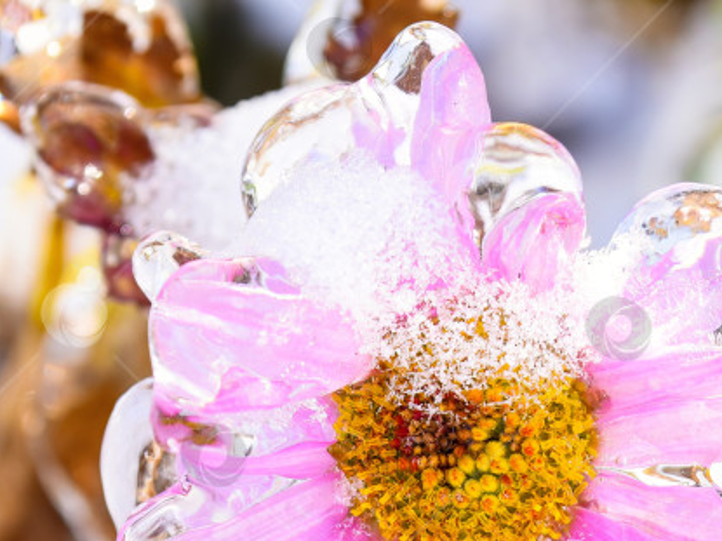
depth at the surface at 522,381 ... 129 mm
distance the surface at 444,265 to the yellow flower center at pixel 467,467 ... 14 mm
the yellow flower center depth estimate ... 130 mm
